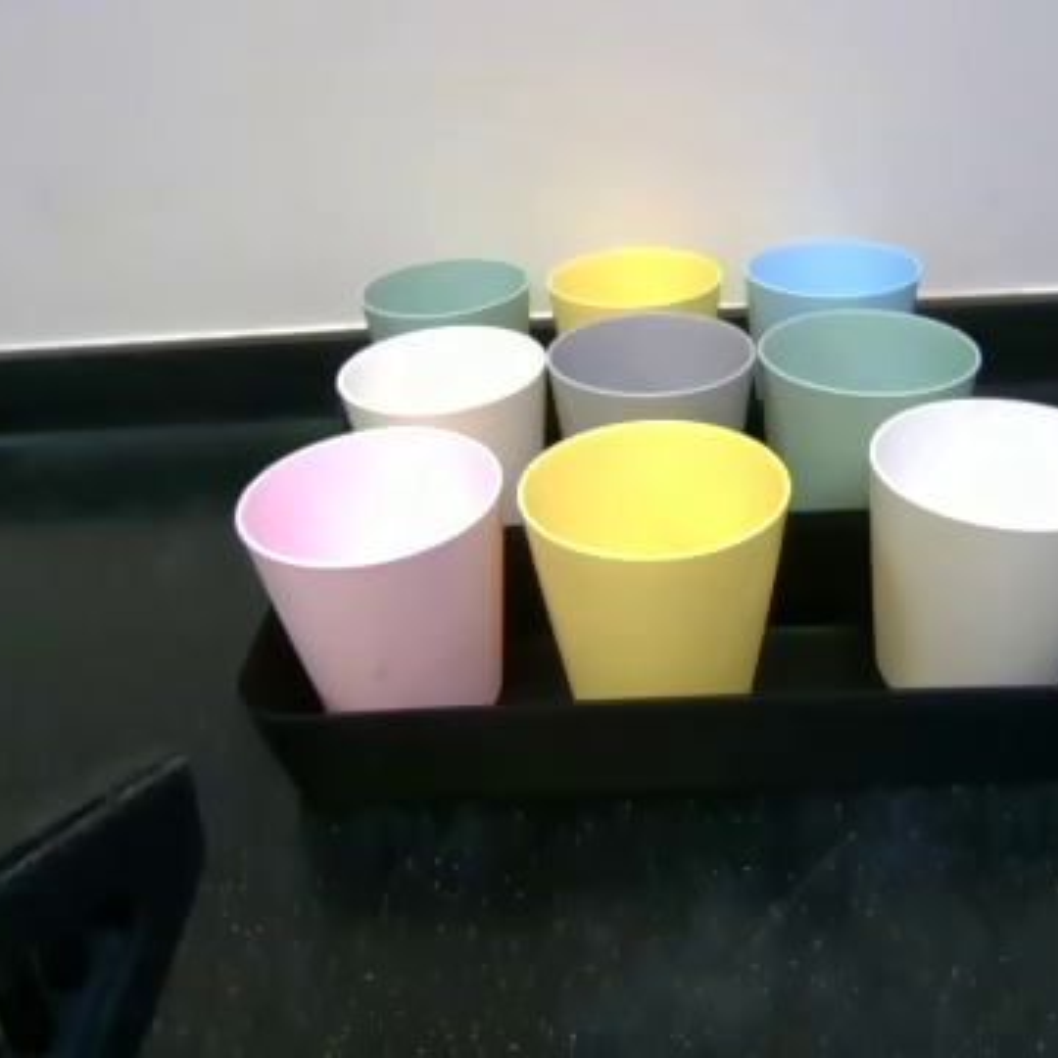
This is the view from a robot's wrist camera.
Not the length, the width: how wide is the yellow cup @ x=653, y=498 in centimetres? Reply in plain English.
It measures about 6.5 cm.

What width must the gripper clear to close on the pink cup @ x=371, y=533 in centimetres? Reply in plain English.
I'd say 6.7 cm.

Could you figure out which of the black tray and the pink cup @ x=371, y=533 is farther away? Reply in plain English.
The pink cup sits farther back.

